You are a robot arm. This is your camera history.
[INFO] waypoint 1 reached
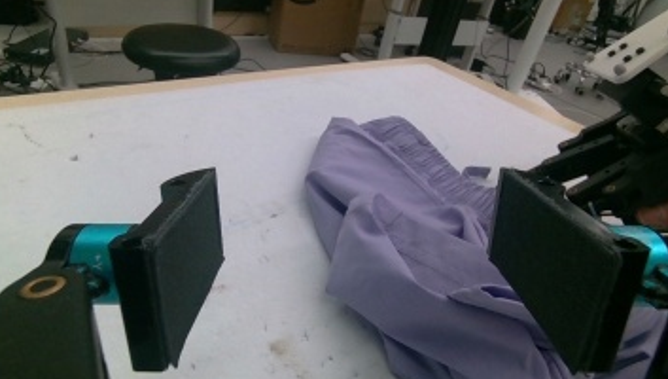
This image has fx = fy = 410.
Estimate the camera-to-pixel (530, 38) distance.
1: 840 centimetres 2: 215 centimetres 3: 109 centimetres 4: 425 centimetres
2
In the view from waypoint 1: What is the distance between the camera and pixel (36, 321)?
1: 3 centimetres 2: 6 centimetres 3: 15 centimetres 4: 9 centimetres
2
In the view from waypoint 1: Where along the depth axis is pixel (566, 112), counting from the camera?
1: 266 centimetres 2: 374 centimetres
1
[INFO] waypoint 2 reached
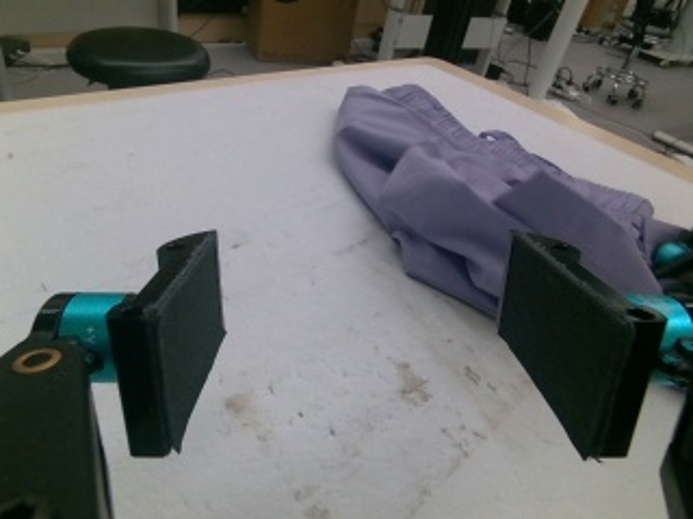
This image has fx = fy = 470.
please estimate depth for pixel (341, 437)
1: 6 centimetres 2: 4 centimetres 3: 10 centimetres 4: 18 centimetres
4
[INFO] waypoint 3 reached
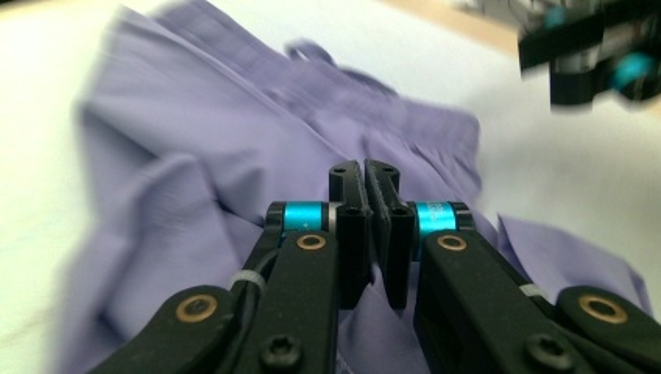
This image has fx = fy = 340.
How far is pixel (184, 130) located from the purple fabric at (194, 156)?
2 centimetres
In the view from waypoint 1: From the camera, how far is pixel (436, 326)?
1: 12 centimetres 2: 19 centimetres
2
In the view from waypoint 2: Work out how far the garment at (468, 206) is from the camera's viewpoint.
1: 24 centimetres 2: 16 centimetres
1
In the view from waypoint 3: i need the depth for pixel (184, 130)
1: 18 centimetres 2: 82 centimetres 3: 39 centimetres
1
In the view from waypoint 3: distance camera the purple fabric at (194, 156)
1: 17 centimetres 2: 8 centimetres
1
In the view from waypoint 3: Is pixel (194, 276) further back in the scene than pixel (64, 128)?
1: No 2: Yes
1
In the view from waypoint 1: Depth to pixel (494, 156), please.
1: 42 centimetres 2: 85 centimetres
1
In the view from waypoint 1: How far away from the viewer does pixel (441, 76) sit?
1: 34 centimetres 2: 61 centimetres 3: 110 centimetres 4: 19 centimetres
2
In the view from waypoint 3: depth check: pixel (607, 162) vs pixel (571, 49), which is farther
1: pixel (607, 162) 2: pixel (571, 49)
1
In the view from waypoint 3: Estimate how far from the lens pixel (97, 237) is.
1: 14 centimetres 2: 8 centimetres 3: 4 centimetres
1
